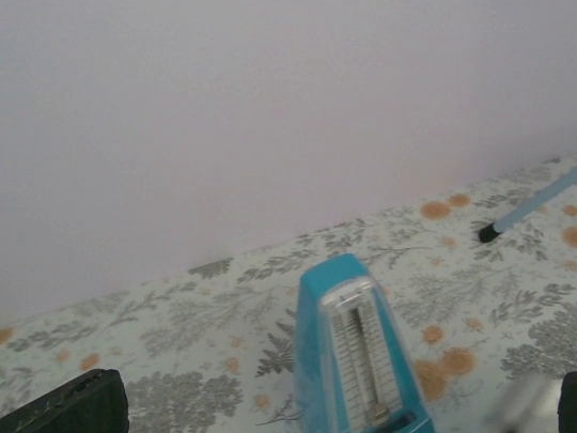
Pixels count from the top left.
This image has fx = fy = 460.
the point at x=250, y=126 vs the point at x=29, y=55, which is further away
The point at x=250, y=126

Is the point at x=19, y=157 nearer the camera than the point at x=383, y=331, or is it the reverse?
The point at x=383, y=331

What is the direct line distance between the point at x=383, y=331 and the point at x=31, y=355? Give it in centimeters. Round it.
45 cm

